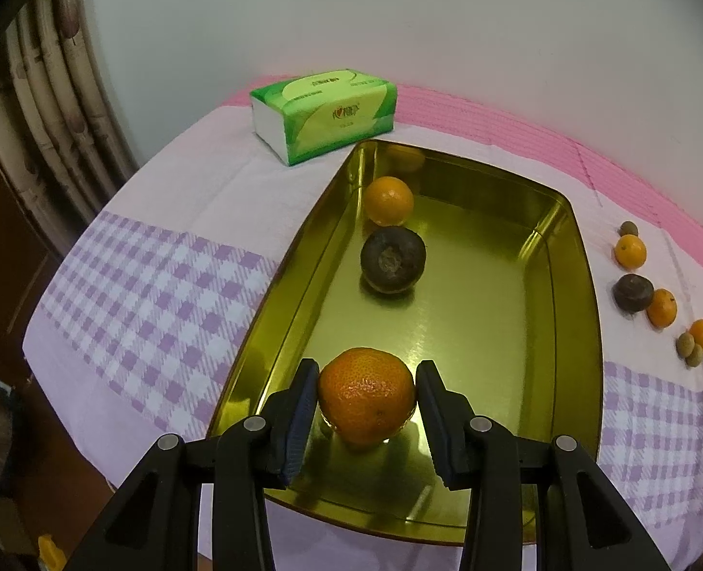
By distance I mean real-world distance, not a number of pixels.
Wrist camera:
distance the point at (x=160, y=278) and the point at (x=204, y=315)
61 millimetres.
So how far away from us is the point at (x=160, y=278) in this picture?
200 millimetres.
what depth is the point at (x=575, y=344) at
141 millimetres.
What distance separates the point at (x=567, y=149) from the camera?
324 millimetres.
How far does the camera sit from the point at (x=204, y=315)?
182 millimetres.
Give me the difference in range between the point at (x=561, y=87) and the point at (x=474, y=441), the first being farther.
224 millimetres.
How far is the point at (x=257, y=115) from me, looking through this camera?
274 millimetres.
